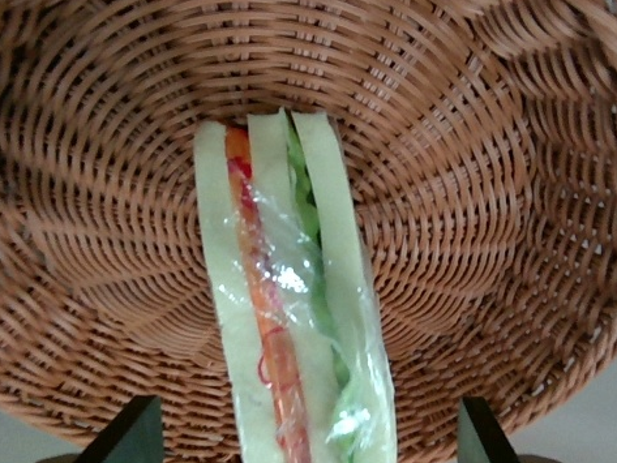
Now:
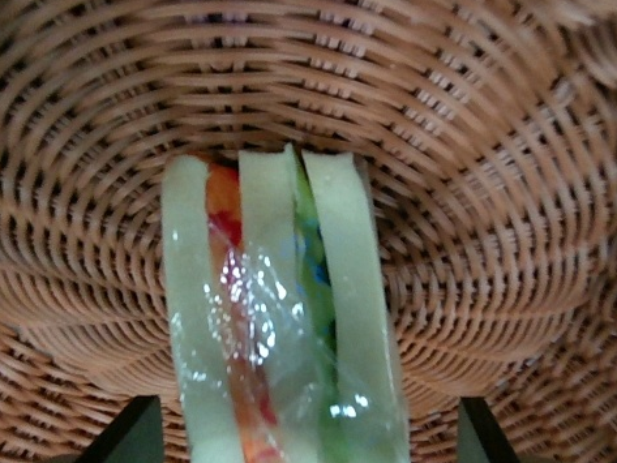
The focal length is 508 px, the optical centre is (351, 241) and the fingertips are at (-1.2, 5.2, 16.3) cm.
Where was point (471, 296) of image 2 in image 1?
[428, 231]
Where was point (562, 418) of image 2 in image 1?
[515, 338]
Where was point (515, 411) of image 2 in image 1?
[480, 340]
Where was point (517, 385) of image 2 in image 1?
[480, 319]
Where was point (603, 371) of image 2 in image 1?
[541, 293]
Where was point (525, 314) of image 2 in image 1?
[474, 248]
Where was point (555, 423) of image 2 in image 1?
[509, 344]
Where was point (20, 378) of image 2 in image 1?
[73, 330]
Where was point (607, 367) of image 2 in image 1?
[544, 290]
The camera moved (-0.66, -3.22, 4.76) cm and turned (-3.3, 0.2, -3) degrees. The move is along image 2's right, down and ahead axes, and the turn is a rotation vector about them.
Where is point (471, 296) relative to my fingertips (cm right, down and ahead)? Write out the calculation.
In image 1: (428, 231)
Lens distortion: small
With the camera's turn undone = (428, 231) rotated by (3.3, -0.2, 3) degrees = (428, 206)
Shift in y = 206 − 296 = -90 px
Pixels from centre = 206 − 241 = -35 px
Depth = (focal length × move down − pixels from centre × move ahead) ÷ shift = (508 × (-3.22) − (-35) × 4.76) ÷ (-90) = (-1635.76 − (-166.6)) ÷ (-90) = -1469.16 ÷ (-90) = 16.3 cm
Right of the camera = (x − centre x) × depth ÷ focal length = (471 − 351) × 16.3 ÷ 508 = 3.9 cm
Down from the camera = (y − centre y) × depth ÷ focal length = (296 − 241) × 16.3 ÷ 508 = 1.8 cm
From the fingertips = (right, down, depth) − fingertips = (3.9, 1.8, 16.3) − (-1.2, 5.2, 16.3) = (5.1, -3.4, 0.0) cm
Would the fingertips close on that exact spot? no
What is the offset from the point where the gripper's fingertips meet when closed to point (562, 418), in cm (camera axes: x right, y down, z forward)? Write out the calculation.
In image 1: (515, 338)
Lens distortion: small
With the camera's turn undone = (515, 338) rotated by (3.3, -0.2, 3) degrees = (507, 316)
Shift in y = 316 − 418 = -102 px
Pixels from centre = 316 − 241 = 75 px
Depth = (focal length × move down − pixels from centre × move ahead) ÷ shift = (508 × (-3.22) − 75 × 4.76) ÷ (-102) = (-1635.76 − 357) ÷ (-102) = -1992.76 ÷ (-102) = 19.5 cm
Right of the camera = (x − centre x) × depth ÷ focal length = (562 − 351) × 19.5 ÷ 508 = 8.1 cm
Down from the camera = (y − centre y) × depth ÷ focal length = (418 − 241) × 19.5 ÷ 508 = 6.8 cm
From the fingertips = (right, down, depth) − fingertips = (8.1, 6.8, 19.5) − (-1.2, 5.2, 16.3) = (9.3, 1.6, 3.2) cm
Would the fingertips close on that exact spot? no
